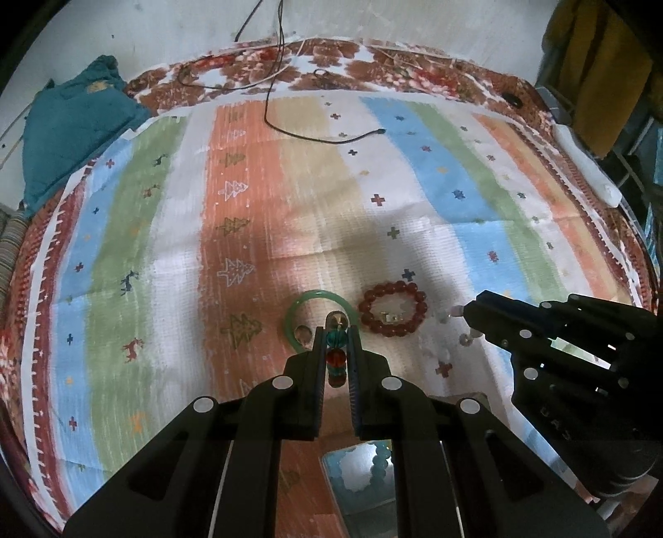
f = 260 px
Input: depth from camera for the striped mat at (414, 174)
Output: Looking through the camera, the striped mat at (414, 174) is about 36.5 centimeters away.
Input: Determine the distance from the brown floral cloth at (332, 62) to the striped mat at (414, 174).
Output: The straight-line distance between the brown floral cloth at (332, 62) and the striped mat at (414, 174) is 49.6 centimeters.
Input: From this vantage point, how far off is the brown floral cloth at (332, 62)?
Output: The brown floral cloth at (332, 62) appears at a camera distance of 54.1 centimeters.
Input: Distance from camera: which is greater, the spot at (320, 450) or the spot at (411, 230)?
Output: In terms of distance to the camera, between the spot at (320, 450) and the spot at (411, 230) the larger belongs to the spot at (411, 230).
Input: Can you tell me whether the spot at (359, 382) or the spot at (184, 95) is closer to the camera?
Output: In the depth comparison of the spot at (359, 382) and the spot at (184, 95), the closer one is the spot at (359, 382).
